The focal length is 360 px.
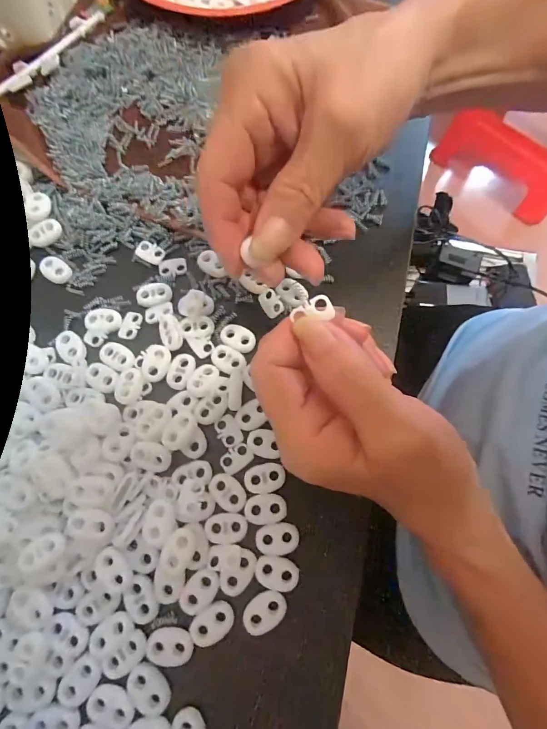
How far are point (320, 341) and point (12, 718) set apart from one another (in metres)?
0.22

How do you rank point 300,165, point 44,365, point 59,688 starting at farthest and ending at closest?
point 44,365
point 59,688
point 300,165

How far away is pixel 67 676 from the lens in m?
0.17

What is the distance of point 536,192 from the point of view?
42.32 inches

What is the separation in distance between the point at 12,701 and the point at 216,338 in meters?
0.20

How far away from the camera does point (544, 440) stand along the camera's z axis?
0.23m

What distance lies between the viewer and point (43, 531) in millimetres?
182

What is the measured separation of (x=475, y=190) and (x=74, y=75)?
3.816 ft

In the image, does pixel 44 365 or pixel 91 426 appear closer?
pixel 91 426

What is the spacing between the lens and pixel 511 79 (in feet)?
0.61

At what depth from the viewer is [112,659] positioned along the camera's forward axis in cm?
17.4

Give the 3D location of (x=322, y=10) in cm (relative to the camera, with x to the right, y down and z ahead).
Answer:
(4.2, -30.7, 31.4)

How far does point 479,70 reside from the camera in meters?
0.18

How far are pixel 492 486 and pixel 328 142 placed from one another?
0.732 ft

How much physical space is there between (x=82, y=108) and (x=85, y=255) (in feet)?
0.43

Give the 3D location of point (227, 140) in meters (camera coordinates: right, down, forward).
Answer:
(-0.019, -0.092, 0.148)

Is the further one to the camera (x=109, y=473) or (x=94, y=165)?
(x=94, y=165)

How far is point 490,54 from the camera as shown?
0.17m

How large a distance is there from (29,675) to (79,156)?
31.4 cm

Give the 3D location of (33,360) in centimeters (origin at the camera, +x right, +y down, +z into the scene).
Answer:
(-14.7, -0.2, 22.1)

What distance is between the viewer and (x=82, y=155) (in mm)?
264

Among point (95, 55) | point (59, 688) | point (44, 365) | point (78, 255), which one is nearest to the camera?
point (59, 688)

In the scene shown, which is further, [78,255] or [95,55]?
[95,55]
